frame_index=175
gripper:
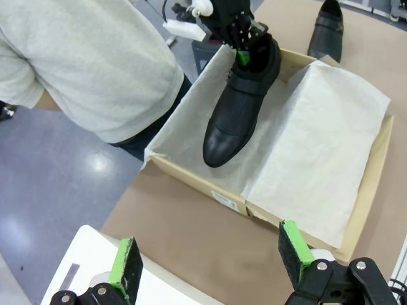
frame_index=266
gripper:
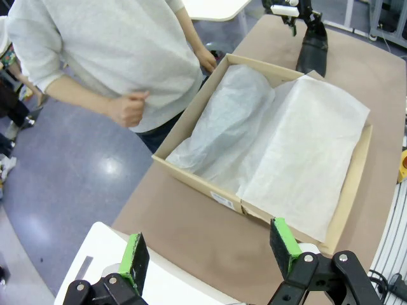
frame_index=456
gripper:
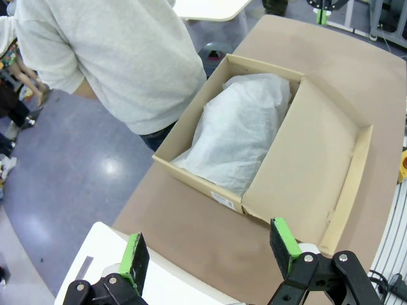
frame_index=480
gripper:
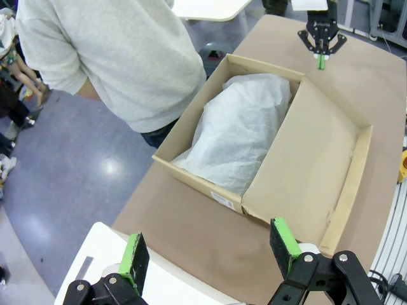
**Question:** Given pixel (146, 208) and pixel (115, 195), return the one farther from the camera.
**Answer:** Pixel (115, 195).

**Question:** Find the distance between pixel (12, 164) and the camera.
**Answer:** 2.298 metres.

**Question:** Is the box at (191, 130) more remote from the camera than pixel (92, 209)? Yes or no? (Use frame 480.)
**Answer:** No.

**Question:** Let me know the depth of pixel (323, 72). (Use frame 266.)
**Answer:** 0.581 metres.

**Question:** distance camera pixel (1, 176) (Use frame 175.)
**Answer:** 2.195 metres.

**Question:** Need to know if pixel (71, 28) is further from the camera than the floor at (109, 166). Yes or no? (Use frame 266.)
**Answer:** No.

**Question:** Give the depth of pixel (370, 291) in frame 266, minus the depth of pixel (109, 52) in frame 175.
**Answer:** -0.446 metres.

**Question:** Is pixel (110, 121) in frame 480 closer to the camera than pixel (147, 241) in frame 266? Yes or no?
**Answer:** No.

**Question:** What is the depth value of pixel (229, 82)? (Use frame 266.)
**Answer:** 0.521 metres.

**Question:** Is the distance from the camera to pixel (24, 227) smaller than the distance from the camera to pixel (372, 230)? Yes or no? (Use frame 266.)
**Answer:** No.

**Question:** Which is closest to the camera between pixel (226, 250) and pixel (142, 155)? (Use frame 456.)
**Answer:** Pixel (226, 250).

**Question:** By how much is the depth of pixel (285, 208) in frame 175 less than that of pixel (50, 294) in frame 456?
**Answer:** 1.074 metres.

